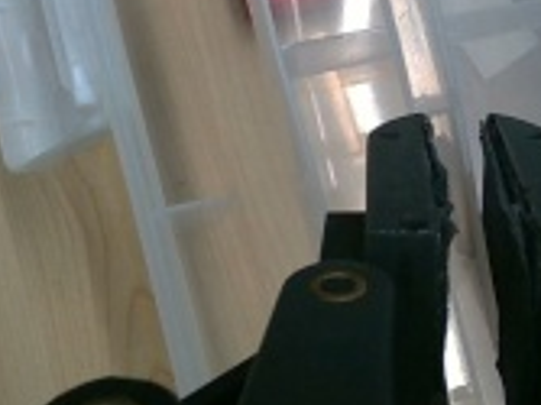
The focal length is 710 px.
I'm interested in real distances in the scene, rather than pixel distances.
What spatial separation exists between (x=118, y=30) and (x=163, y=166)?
98 millimetres

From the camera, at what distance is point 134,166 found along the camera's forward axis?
0.573 ft

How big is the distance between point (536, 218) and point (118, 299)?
0.685 ft

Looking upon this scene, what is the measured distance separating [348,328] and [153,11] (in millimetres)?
231

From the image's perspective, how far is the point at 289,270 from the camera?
272 millimetres

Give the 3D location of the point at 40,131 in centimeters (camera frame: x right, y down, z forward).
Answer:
(-6.2, -2.0, 20.8)

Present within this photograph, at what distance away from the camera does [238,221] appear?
0.892ft

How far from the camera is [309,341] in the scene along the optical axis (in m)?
0.066

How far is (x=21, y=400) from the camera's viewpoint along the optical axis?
0.262 meters

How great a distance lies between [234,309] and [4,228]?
84 millimetres

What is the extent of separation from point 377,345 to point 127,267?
0.696 ft

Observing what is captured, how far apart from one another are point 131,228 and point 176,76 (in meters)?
0.059

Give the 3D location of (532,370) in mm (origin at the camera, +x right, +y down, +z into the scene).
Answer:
(30, 19, 78)

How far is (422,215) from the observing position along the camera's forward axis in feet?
0.265

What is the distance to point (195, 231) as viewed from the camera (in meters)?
0.270

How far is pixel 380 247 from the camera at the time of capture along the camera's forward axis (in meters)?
0.079

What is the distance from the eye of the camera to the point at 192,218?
0.271m

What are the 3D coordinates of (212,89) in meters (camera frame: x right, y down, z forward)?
(-0.021, -0.044, 0.275)
